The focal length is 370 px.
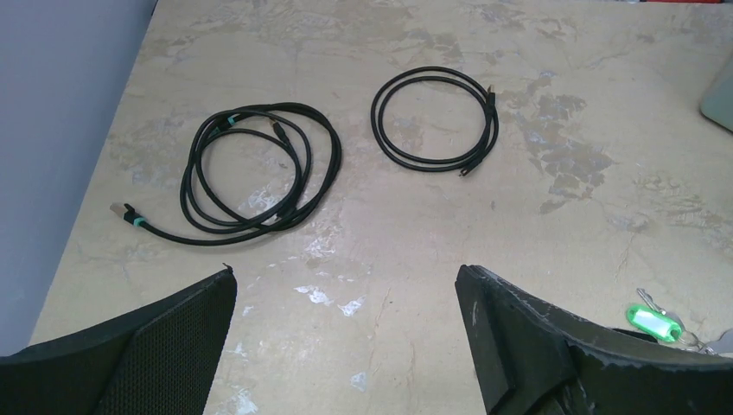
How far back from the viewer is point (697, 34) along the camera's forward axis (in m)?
0.506

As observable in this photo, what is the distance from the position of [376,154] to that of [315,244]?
0.130 metres

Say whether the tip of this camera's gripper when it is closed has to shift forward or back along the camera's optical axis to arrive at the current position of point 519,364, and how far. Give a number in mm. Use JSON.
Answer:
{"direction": "back", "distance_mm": 56}

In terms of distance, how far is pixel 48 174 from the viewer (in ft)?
1.360

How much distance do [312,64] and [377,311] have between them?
334 mm

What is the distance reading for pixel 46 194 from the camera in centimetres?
41.0

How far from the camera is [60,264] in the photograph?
1.324 ft

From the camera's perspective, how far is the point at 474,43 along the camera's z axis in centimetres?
50.8

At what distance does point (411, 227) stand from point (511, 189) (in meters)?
0.125

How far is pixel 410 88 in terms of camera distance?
0.481 m

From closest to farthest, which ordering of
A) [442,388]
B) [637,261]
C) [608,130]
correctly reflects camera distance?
[442,388], [637,261], [608,130]

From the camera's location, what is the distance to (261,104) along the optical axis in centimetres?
47.6

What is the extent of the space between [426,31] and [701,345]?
0.483m

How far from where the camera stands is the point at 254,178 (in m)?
0.437

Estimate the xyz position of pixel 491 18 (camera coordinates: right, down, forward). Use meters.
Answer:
(0.170, -0.273, 0.525)

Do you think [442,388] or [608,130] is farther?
[608,130]

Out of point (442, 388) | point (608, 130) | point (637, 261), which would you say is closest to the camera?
point (442, 388)

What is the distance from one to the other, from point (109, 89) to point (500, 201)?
1.711 ft

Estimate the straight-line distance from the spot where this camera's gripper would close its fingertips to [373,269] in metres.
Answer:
0.250

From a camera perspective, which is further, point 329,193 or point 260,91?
point 260,91

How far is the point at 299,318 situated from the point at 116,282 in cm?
20.4

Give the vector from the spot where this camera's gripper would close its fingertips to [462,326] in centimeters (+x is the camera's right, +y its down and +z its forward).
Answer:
(9.8, 9.2, 22.4)

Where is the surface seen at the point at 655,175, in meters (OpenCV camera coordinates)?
(0.331, -0.042, 0.430)

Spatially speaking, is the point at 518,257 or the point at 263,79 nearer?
the point at 518,257

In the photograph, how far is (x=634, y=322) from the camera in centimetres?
36.8

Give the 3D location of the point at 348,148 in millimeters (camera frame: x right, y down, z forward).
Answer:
(-28, -76, 450)

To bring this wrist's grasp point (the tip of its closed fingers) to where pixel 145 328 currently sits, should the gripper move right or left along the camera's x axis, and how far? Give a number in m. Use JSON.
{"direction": "left", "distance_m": 0.045}
